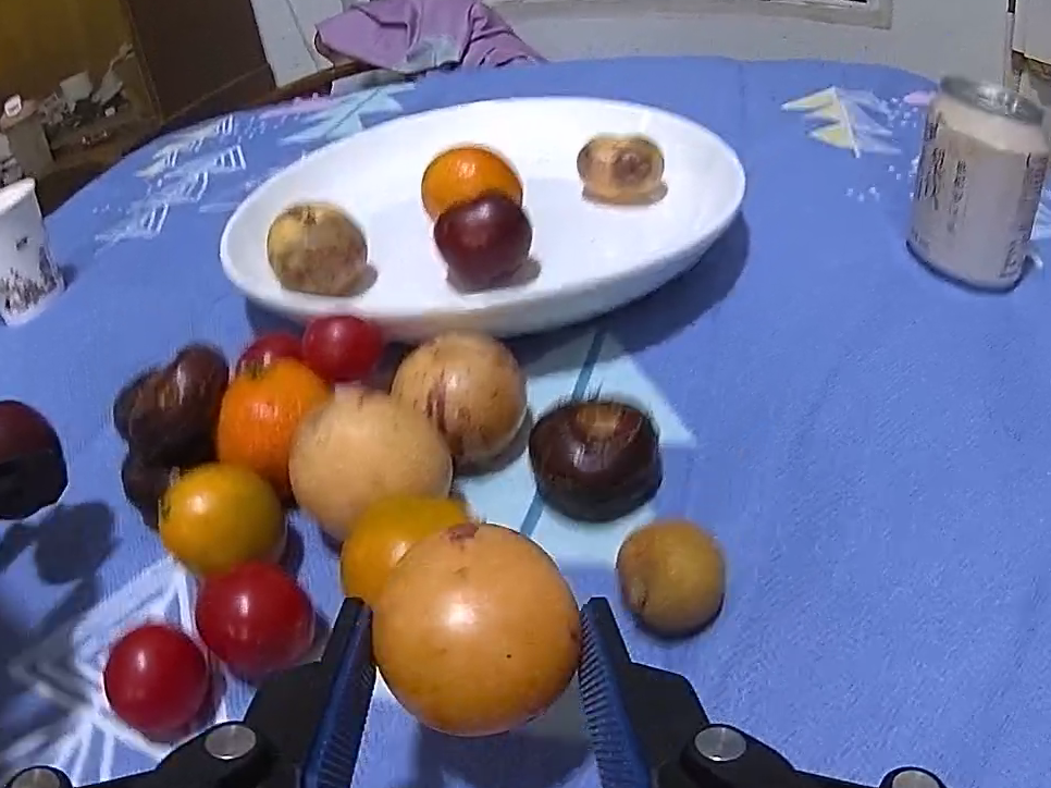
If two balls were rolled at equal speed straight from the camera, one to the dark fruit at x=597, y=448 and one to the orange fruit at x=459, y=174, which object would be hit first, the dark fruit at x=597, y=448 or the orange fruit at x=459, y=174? The dark fruit
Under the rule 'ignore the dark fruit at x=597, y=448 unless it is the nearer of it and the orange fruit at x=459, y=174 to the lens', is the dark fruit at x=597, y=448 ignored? No
